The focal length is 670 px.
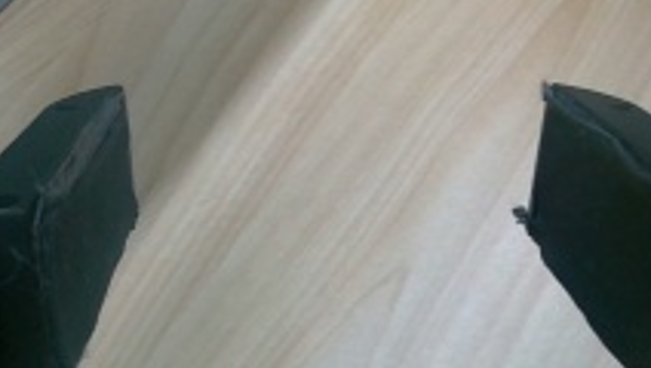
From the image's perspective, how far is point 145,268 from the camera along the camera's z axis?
204 mm

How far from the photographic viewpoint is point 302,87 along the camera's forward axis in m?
0.232

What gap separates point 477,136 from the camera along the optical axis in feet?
0.781

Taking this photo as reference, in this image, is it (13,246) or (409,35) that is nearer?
(13,246)

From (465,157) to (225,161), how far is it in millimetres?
83

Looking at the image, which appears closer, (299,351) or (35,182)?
(35,182)

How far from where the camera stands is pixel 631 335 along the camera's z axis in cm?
8.8

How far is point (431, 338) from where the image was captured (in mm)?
213

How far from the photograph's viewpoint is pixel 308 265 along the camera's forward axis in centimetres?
21.3

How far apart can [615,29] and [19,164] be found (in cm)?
24.4

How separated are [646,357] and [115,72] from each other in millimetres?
185

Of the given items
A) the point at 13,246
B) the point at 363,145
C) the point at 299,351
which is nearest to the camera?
the point at 13,246

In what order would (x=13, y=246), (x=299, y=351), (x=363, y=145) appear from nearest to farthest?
(x=13, y=246), (x=299, y=351), (x=363, y=145)

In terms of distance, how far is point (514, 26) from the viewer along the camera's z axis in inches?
10.07

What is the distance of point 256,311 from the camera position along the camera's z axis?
0.675ft

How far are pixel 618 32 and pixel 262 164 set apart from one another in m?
0.152

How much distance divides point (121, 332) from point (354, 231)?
0.258 ft

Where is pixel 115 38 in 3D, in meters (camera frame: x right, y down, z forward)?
(-0.073, -0.051, 0.225)

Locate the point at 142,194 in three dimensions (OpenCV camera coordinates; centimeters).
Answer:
(-5.8, 0.3, 21.0)

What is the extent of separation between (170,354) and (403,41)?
13.6cm

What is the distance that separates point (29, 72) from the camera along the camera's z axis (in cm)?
21.6

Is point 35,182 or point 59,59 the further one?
point 59,59

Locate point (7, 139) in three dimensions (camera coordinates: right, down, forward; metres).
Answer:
(-0.102, -0.014, 0.208)
